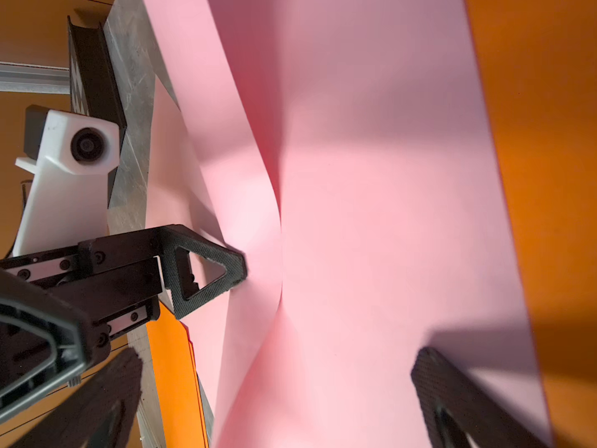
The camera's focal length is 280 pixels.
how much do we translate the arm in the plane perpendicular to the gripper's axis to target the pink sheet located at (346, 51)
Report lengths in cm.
Right by 2.4 cm, up by 8.8 cm.
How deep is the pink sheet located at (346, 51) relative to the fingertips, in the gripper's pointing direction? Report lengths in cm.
Roughly 5.2 cm.
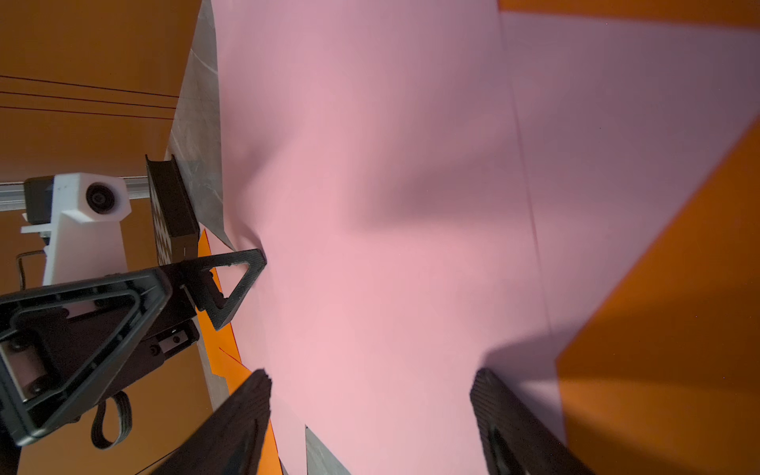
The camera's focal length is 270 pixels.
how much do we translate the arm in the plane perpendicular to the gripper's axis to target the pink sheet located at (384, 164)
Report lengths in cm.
Right by 0.4 cm, up by 6.0 cm.
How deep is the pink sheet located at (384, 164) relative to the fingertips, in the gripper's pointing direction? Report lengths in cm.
Roughly 5.5 cm.
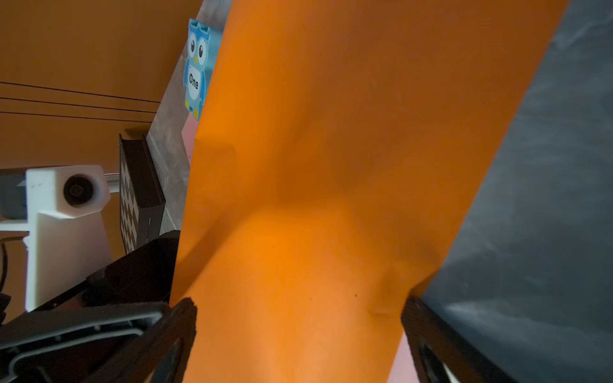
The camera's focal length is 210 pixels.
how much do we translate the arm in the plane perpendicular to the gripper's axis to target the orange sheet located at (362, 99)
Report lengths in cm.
Right by 2.9 cm, up by 7.7 cm.
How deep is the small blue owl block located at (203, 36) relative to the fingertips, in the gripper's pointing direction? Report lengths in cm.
Roughly 14.2 cm.
